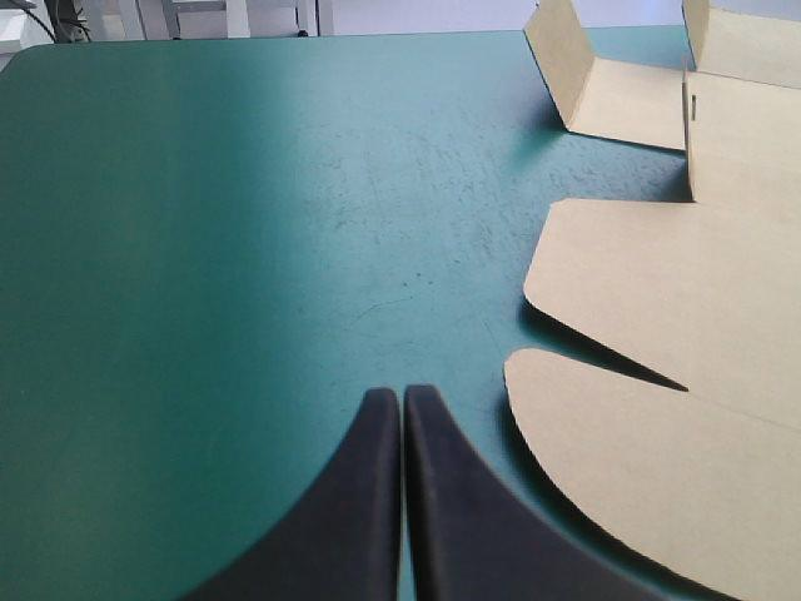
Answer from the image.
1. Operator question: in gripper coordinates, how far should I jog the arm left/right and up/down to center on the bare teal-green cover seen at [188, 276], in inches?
5.3 in to the left and 3.0 in down
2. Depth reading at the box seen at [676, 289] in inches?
15.9 in
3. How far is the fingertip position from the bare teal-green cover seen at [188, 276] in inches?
12.7 in
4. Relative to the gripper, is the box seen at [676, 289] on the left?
no
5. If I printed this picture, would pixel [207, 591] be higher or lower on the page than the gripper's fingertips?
lower
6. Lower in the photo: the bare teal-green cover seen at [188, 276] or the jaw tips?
the jaw tips
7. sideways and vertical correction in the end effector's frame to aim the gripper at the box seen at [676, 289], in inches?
7.2 in to the right and 3.3 in down
